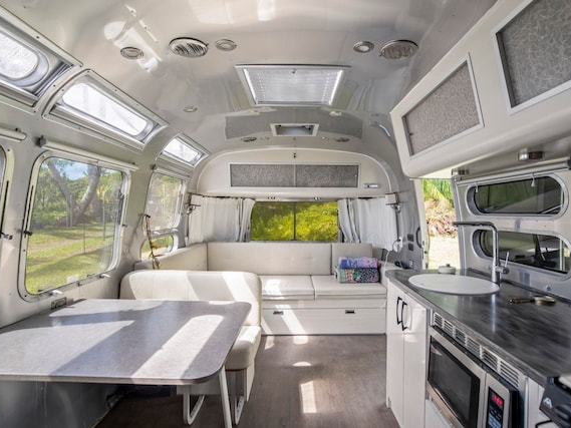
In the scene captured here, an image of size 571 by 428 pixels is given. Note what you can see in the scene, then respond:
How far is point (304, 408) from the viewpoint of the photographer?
210 centimetres

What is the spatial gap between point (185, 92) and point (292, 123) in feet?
3.35

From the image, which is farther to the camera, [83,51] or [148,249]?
[148,249]

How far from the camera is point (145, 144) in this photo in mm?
2492

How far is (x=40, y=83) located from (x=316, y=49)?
130 cm

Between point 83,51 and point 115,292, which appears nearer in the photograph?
point 83,51

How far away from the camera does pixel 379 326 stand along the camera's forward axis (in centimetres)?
331

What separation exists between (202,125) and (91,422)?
2.25 metres

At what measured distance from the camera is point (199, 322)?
1649 millimetres

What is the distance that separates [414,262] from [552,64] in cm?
257

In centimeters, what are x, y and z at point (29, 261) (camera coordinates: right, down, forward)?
(-135, 25, 169)

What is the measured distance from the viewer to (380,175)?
3990mm

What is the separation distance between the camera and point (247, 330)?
2.27 m

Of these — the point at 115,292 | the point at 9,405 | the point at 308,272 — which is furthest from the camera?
the point at 308,272

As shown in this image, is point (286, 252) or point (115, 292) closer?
point (115, 292)

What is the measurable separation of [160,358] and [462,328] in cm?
119

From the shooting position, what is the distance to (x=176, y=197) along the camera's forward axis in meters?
3.71

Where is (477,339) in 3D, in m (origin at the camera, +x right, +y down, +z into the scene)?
(0.68, 0.44, 1.07)

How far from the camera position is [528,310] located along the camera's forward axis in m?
1.31

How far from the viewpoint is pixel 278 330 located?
332 cm

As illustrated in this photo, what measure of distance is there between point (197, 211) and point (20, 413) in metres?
2.74

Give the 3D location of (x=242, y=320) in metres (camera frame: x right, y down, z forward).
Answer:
(-0.23, 0.58, 1.69)

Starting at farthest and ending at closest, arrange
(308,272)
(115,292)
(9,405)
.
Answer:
(308,272) > (115,292) > (9,405)
